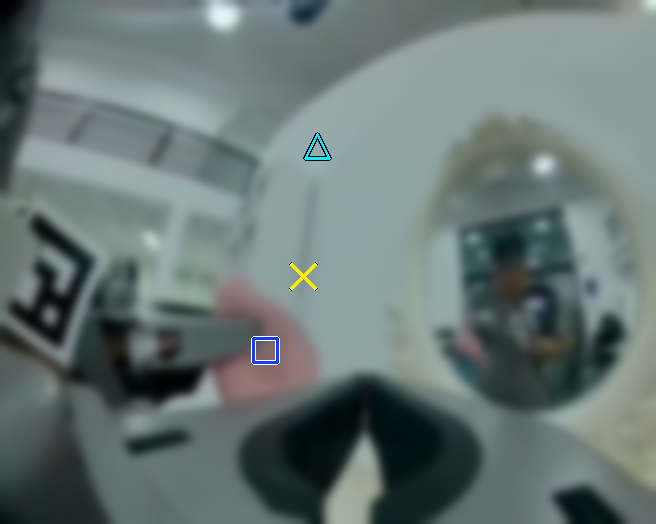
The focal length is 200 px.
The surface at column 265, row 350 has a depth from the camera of 17.9 centimeters.
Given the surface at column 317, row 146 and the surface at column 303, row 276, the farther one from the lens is the surface at column 317, row 146.
